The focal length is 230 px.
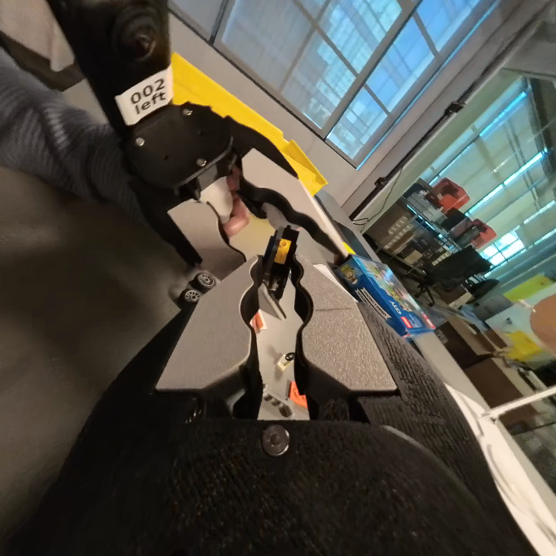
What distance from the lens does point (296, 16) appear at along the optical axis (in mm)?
2183

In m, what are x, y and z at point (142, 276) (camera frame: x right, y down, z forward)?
(-0.113, -0.002, 0.194)

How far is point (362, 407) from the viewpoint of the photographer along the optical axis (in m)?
0.06

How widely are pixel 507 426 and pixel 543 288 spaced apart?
167.64 inches

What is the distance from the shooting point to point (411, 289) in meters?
3.73

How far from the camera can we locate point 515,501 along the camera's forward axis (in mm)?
282

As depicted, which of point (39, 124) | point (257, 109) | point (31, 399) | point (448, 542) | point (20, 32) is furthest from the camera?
point (257, 109)

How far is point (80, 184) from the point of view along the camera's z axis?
19.7cm

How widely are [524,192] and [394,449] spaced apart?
22.712 feet

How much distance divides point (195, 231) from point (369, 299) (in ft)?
1.06

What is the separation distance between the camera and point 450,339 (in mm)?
2593

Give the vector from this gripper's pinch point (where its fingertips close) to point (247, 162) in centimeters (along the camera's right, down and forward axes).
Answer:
(-2.2, -6.8, 1.2)

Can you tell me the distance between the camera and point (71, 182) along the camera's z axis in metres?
0.20

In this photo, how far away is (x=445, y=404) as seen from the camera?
6.0 centimetres

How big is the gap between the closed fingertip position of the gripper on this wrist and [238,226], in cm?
8.1

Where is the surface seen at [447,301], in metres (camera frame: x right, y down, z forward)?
(3.455, 0.475, 4.754)

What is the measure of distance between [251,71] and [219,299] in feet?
10.25

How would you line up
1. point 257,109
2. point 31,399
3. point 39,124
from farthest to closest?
1. point 257,109
2. point 39,124
3. point 31,399

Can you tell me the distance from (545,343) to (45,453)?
0.51m

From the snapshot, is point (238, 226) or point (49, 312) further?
point (238, 226)

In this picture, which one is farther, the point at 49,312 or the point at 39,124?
the point at 39,124

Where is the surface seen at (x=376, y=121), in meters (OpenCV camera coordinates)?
(1.298, -2.050, 3.061)

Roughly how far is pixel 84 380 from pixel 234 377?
0.12m

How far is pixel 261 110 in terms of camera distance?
258.8cm

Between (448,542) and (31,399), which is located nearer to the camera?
(448,542)

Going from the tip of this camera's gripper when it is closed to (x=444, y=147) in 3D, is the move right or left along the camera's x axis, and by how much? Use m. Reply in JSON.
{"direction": "right", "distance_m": 2.162}

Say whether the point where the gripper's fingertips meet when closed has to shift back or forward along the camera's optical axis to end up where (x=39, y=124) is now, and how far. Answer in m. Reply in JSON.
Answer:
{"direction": "forward", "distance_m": 0.021}
